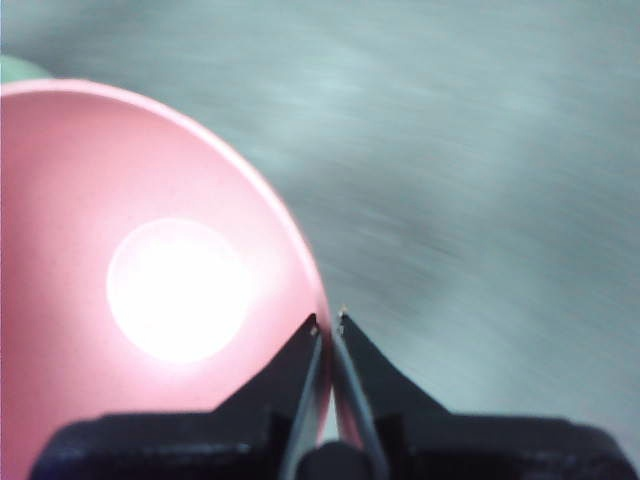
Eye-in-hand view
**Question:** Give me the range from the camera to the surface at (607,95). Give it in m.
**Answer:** Its depth is about 0.345 m.

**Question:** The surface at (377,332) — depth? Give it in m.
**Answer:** It's roughly 0.314 m from the lens.

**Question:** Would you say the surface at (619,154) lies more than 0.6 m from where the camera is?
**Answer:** No.

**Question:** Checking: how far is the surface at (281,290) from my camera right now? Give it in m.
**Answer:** It's 0.162 m away.

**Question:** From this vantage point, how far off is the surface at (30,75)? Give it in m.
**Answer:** Estimated at 0.350 m.

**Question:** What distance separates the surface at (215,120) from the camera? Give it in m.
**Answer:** It's roughly 0.343 m from the lens.

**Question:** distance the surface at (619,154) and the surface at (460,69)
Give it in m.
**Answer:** That's roughly 0.134 m.

